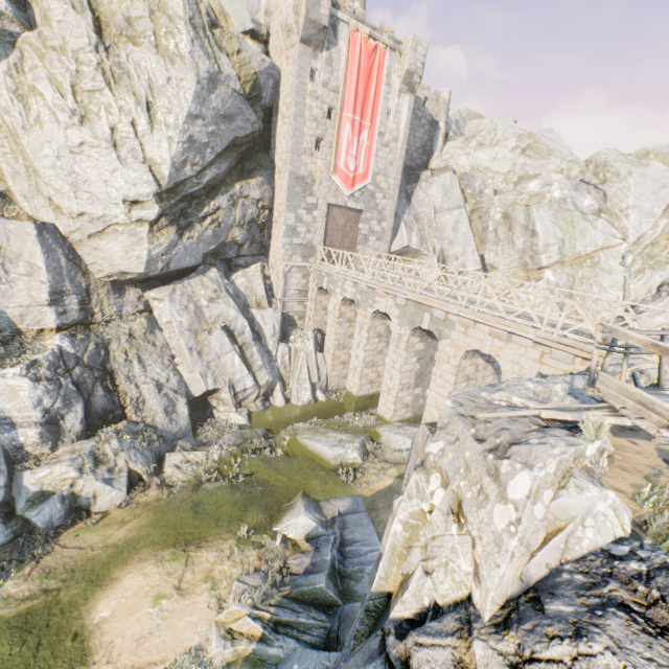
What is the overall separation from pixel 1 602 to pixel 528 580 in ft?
44.8

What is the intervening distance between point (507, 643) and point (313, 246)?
2192 cm

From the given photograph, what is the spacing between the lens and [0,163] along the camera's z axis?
1560 cm

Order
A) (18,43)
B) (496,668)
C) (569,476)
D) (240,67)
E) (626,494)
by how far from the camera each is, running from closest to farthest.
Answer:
(496,668) → (569,476) → (626,494) → (18,43) → (240,67)

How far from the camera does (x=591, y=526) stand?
3.21 meters

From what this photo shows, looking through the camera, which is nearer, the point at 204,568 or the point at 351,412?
the point at 204,568

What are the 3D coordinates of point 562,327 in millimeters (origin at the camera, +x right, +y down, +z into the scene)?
(8567, -255, 12547)

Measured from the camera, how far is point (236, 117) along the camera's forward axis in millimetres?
18531

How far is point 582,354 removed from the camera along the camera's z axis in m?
10.1

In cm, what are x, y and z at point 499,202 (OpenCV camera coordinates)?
(1420, -1140, 2884)

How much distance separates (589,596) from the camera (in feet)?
8.64

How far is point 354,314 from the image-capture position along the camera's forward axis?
2188 cm

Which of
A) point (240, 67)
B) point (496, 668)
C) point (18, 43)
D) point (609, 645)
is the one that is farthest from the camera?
point (240, 67)

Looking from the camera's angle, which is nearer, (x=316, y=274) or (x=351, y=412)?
(x=351, y=412)

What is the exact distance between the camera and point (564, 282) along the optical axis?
83.3 feet

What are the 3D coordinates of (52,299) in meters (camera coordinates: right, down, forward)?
(-12.43, -1.54, 14.76)

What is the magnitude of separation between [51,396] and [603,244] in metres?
34.6

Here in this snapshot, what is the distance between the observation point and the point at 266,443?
1664 centimetres

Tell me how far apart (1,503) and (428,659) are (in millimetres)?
15246

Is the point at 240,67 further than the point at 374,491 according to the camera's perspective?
Yes

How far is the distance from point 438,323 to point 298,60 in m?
16.5

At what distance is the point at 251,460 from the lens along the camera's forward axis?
47.6 ft

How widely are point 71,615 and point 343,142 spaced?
80.0ft
